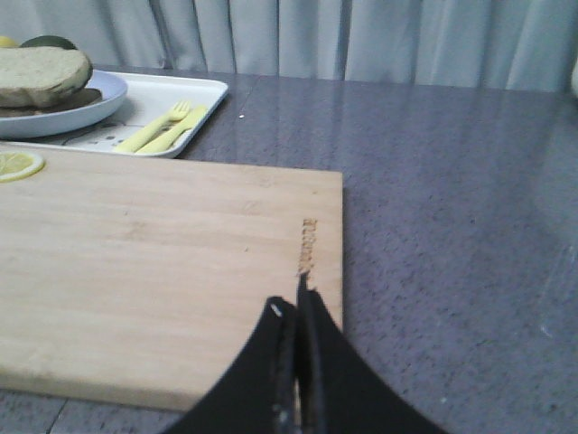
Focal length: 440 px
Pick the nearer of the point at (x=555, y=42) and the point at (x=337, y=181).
the point at (x=337, y=181)
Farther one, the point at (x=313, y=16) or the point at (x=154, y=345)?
the point at (x=313, y=16)
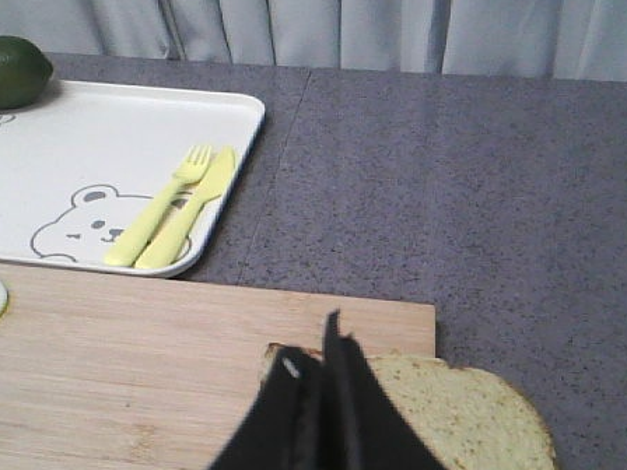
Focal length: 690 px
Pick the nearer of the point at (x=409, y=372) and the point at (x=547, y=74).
the point at (x=409, y=372)
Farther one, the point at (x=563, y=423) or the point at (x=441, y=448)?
the point at (x=563, y=423)
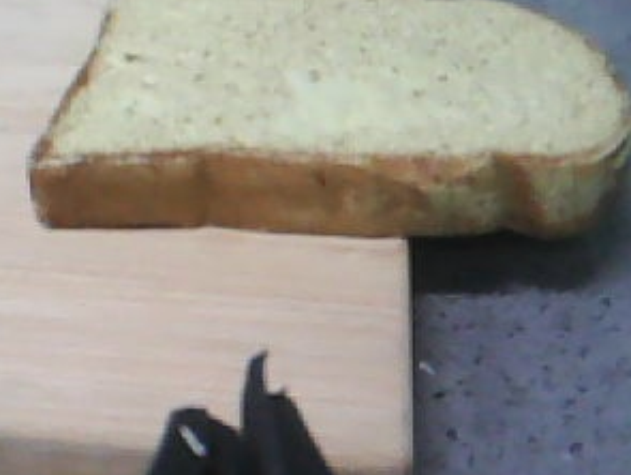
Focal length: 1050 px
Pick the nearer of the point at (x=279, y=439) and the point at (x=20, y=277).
the point at (x=279, y=439)
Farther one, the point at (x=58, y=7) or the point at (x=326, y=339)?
the point at (x=58, y=7)
